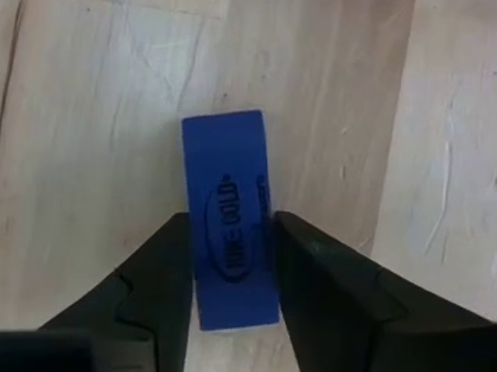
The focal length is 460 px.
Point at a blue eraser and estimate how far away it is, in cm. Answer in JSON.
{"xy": [223, 137], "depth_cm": 9.9}
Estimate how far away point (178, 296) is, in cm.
7.7
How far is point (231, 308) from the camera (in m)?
0.098
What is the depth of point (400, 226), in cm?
10.5
